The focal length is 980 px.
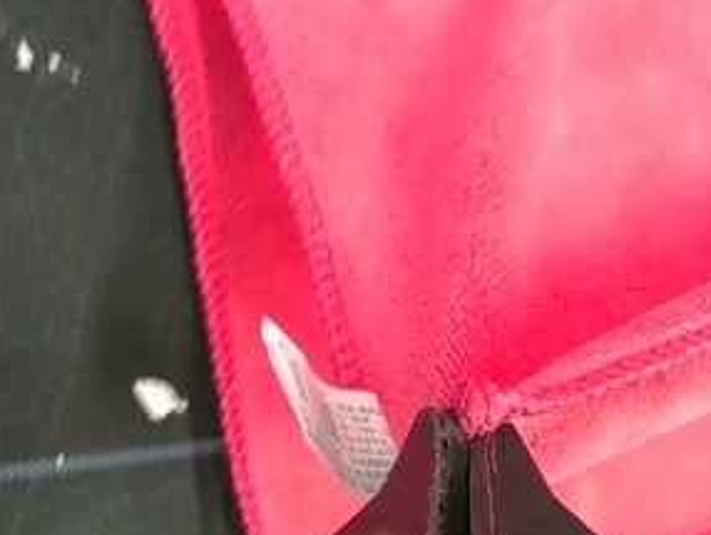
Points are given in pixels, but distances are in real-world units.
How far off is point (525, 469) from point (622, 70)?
0.184 metres

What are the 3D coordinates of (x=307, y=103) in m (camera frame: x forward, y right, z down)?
(0.232, -0.011, -0.038)

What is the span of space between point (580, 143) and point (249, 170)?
0.301 ft

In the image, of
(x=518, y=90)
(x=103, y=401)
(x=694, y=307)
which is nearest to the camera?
(x=694, y=307)

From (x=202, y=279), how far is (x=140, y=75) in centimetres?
4.7

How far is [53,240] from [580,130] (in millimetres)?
136

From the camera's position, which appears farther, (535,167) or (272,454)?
(535,167)

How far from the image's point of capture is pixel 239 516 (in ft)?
0.743

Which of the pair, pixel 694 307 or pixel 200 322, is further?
pixel 200 322

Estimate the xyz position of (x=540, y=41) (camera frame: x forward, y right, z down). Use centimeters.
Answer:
(25.8, 4.9, -6.0)

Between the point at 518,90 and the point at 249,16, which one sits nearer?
the point at 249,16

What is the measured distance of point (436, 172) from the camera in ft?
0.793

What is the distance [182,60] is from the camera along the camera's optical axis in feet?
0.739

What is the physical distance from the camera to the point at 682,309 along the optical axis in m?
0.194

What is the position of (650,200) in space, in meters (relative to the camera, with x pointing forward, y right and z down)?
(0.269, 0.083, -0.019)

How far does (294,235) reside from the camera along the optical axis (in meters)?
0.227

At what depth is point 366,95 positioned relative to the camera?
23.9cm

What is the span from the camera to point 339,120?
0.770 feet

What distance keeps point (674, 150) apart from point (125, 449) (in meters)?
0.170

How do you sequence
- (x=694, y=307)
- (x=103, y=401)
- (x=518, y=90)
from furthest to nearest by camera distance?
(x=518, y=90)
(x=103, y=401)
(x=694, y=307)

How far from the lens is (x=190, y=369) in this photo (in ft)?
0.735

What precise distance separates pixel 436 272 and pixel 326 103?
0.047m

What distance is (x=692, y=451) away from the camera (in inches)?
10.71
